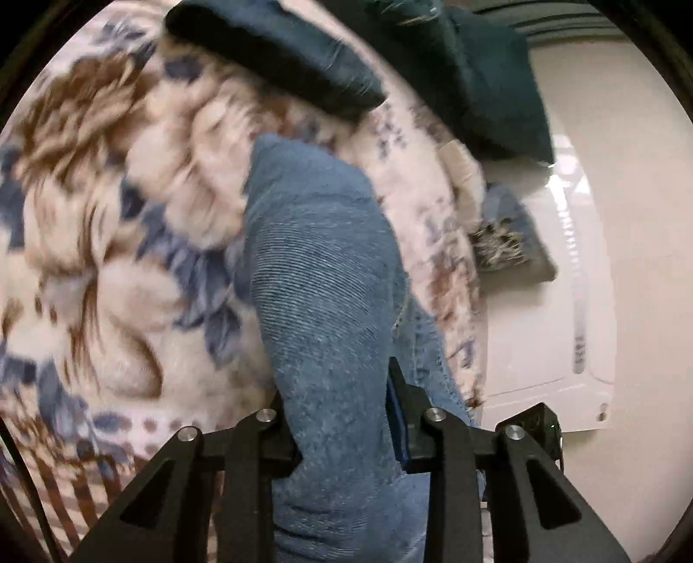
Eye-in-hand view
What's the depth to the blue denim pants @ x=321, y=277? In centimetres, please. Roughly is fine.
8 cm
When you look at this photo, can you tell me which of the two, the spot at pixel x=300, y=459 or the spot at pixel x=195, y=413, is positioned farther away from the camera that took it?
The spot at pixel x=195, y=413
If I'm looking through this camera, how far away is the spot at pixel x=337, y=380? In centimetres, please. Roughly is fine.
8 cm
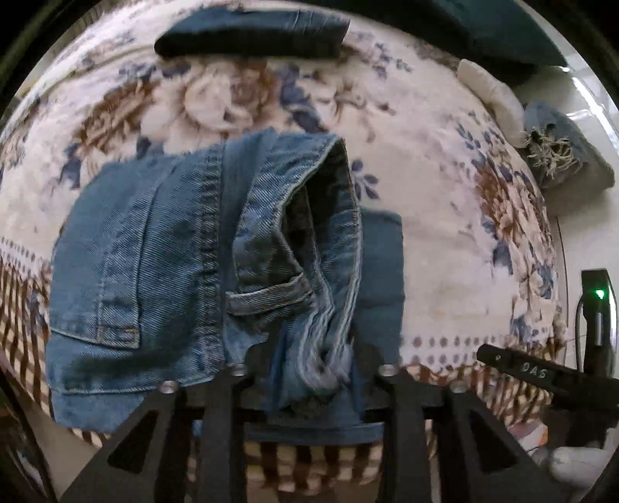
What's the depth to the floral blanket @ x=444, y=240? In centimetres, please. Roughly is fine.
23 cm
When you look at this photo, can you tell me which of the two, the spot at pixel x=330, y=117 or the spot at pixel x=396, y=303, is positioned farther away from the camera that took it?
The spot at pixel x=330, y=117
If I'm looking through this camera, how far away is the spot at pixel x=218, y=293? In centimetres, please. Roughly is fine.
14 cm
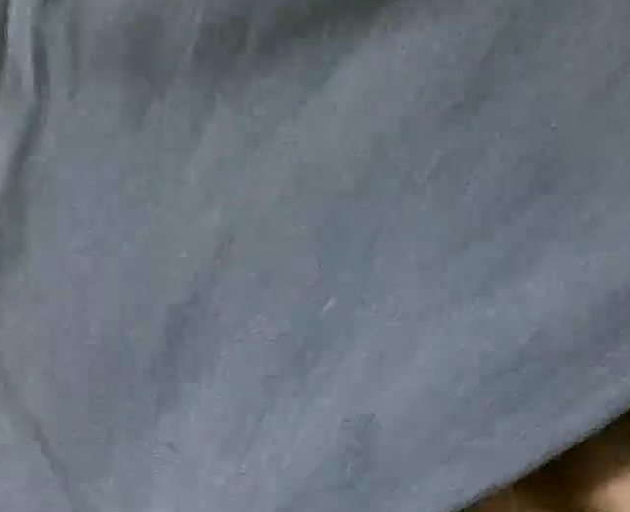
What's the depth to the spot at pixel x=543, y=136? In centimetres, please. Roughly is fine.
12 cm
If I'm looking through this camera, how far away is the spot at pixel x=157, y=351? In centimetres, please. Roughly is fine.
16 cm
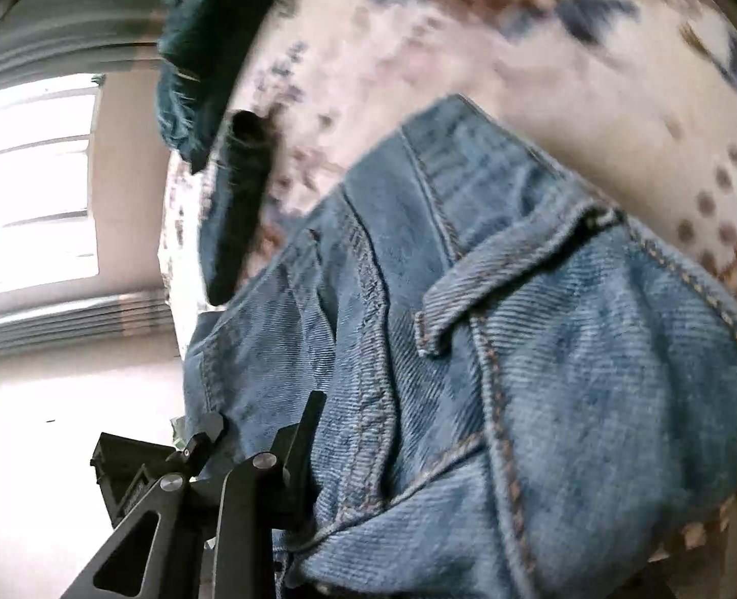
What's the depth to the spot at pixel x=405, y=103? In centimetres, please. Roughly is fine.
21 cm
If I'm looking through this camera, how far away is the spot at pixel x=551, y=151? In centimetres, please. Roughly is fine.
14 cm
